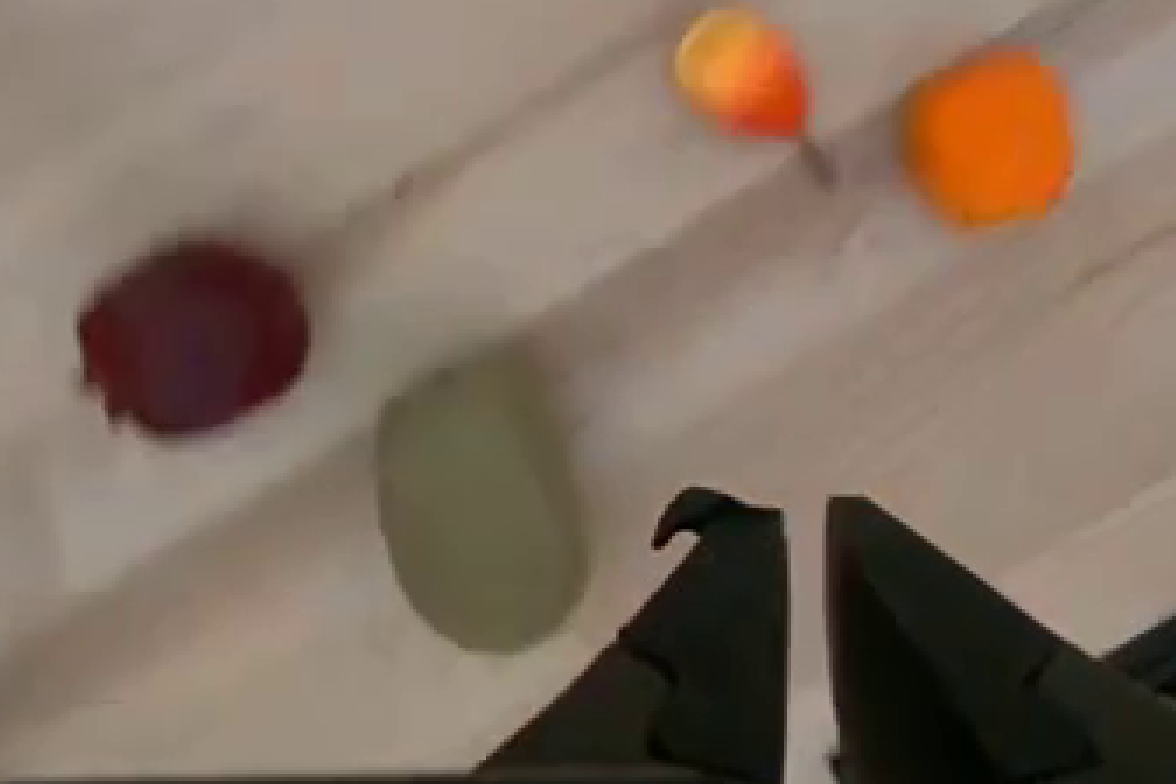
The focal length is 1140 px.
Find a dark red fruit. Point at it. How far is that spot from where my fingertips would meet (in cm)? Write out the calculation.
Where the fingertips would meet: pixel (796, 536), depth ≈ 11.0 cm
Dark red fruit: pixel (197, 323), depth ≈ 24.1 cm
Ahead = object depth − fingertip depth = 24.1 − 11.0 = 13.1 cm
Right of the fingertips ≈ -11.6 cm
Down from the fingertips ≈ -2.2 cm
Straight-line distance = √(ahead² + right² + down²) = √(13.1² + (-11.6)² + (-2.2)²) = 17.6 cm
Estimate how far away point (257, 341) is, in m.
0.248
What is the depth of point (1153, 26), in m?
0.288
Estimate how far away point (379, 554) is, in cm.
30.3
